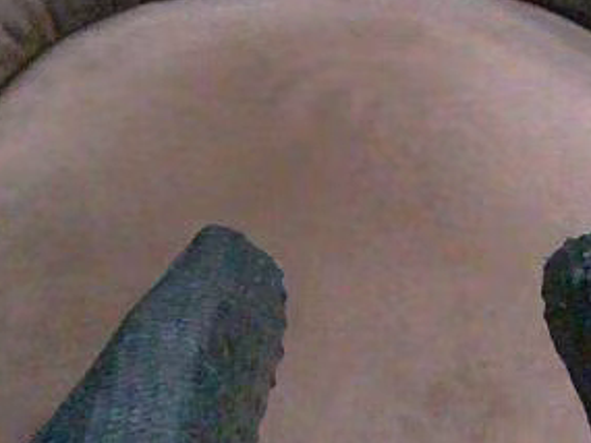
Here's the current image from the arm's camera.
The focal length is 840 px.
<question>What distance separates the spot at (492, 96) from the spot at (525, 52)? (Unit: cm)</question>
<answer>8.0 cm</answer>
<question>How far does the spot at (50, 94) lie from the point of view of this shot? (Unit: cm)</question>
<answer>65.4 cm</answer>
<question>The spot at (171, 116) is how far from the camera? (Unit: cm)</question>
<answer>61.1 cm</answer>
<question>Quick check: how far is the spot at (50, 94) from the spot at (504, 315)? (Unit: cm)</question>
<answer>38.7 cm</answer>
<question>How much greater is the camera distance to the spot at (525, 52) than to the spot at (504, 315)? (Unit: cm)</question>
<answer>18.9 cm</answer>
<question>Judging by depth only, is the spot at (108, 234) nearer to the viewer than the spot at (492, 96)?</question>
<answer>yes</answer>
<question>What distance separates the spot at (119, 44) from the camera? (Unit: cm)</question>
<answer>69.4 cm</answer>
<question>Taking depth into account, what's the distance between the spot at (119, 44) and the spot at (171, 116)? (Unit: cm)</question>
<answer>12.3 cm</answer>
